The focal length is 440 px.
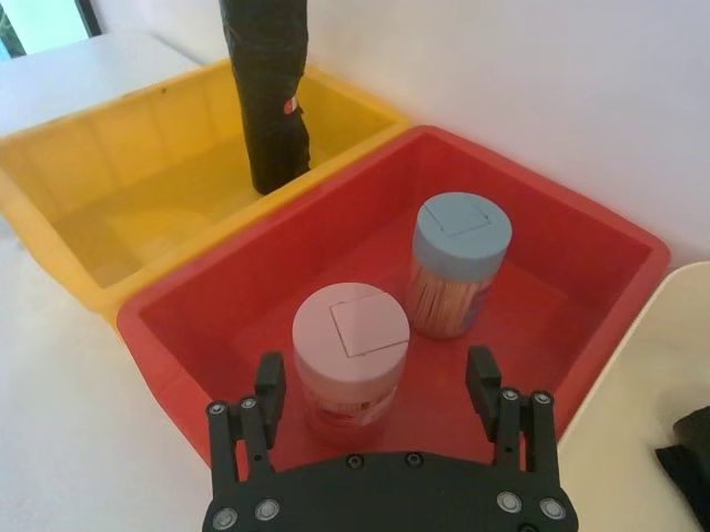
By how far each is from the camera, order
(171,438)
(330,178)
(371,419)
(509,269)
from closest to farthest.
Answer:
1. (371,419)
2. (171,438)
3. (330,178)
4. (509,269)

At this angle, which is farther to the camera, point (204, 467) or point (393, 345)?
point (204, 467)

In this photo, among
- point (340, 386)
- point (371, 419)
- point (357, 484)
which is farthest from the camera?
point (371, 419)

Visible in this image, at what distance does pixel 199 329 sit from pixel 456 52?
26.1 cm

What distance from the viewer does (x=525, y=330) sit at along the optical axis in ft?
0.94

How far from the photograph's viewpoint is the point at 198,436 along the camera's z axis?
171mm

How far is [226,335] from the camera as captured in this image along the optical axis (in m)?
0.27

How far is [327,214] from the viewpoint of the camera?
281mm

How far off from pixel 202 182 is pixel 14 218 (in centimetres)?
15.3

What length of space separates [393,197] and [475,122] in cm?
8.6

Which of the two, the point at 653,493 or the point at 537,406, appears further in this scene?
the point at 653,493

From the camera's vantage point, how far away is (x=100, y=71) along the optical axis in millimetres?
520

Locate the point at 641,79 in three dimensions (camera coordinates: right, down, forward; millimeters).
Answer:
(157, -103, 239)

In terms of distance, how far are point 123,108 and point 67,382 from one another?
0.21 m

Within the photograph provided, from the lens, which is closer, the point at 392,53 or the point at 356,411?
the point at 356,411

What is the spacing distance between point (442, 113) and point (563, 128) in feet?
0.33

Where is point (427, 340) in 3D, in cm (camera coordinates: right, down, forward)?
(4.5, 4.7, 27.6)

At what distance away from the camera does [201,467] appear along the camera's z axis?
0.752 feet

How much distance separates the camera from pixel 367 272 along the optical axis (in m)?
0.32

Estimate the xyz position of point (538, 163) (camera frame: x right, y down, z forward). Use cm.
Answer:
(13.0, -7.4, 31.2)

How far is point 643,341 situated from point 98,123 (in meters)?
0.41

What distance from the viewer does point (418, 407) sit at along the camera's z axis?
9.78 inches

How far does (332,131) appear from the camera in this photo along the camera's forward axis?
398 millimetres
